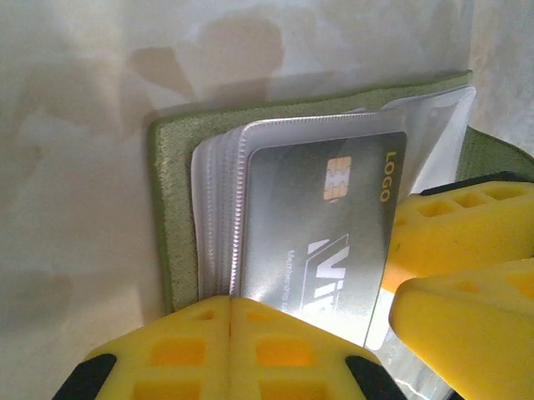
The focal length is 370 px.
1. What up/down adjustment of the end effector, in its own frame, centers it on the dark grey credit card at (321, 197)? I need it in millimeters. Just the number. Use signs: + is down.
-27
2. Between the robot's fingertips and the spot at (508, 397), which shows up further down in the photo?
the spot at (508, 397)
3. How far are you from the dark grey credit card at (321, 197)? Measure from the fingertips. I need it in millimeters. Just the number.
38
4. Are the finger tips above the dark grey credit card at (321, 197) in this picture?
no
